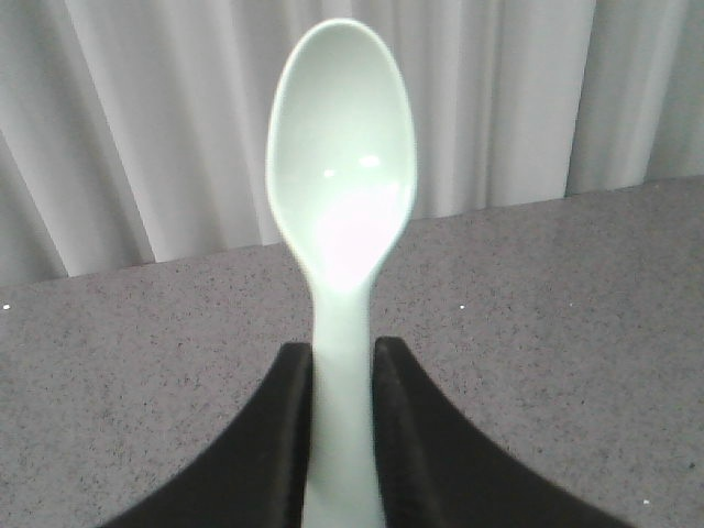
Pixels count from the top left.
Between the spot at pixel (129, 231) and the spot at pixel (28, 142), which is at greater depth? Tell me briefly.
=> That would be the spot at pixel (129, 231).
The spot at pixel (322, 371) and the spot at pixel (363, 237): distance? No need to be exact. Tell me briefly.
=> 5 centimeters or so.
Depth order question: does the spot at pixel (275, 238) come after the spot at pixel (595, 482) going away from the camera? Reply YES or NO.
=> YES
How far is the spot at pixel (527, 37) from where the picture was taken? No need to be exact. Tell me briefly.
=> That's 67 centimeters.
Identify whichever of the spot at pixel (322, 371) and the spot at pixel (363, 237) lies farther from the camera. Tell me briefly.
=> The spot at pixel (363, 237) sits farther back.
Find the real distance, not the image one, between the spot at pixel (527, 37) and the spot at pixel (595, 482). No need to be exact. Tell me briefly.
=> Somewhere around 50 centimeters.
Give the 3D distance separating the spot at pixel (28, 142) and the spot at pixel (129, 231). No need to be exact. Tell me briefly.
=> I'd say 18 centimeters.
